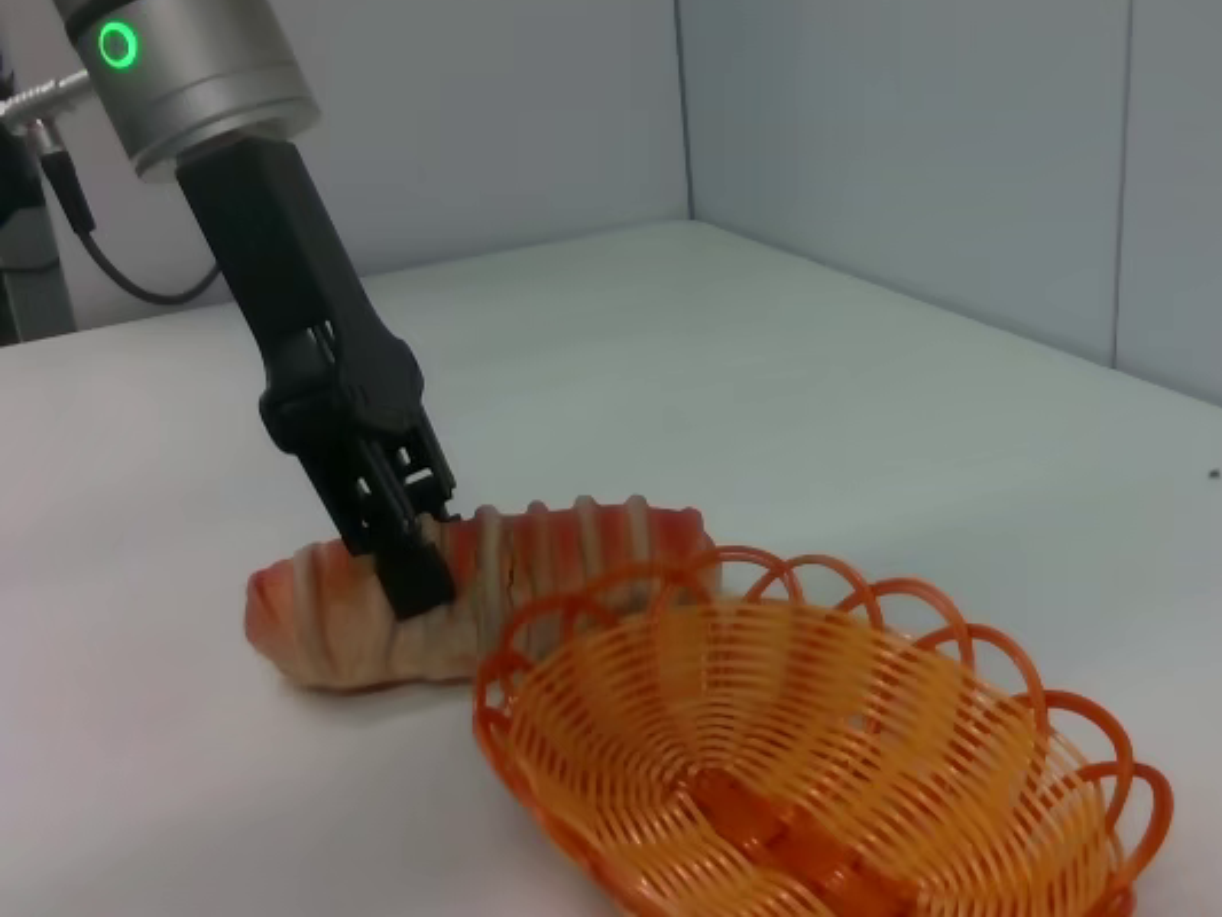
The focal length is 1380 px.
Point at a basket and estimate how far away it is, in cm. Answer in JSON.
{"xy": [762, 755], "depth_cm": 36.8}
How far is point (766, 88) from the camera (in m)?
0.900
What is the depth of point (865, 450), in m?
0.595
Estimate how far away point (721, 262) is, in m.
0.904
